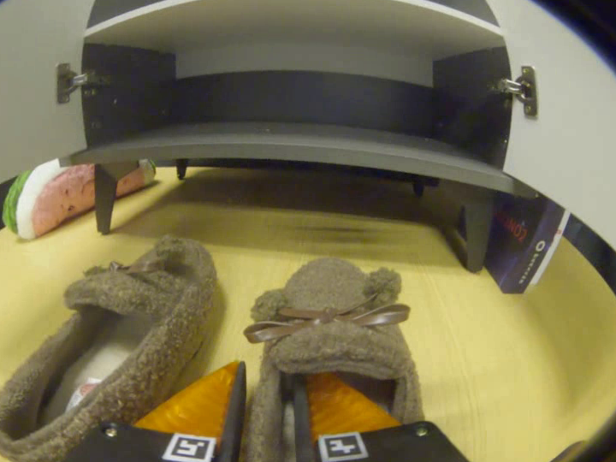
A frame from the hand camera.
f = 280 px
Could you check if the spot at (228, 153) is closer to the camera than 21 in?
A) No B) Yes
B

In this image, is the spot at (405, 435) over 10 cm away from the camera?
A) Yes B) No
B

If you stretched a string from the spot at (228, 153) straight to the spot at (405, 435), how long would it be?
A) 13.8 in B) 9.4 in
B

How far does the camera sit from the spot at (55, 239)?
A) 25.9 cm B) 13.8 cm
A

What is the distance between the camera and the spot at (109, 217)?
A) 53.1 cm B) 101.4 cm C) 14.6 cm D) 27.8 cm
D

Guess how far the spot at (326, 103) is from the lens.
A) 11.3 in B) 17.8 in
B

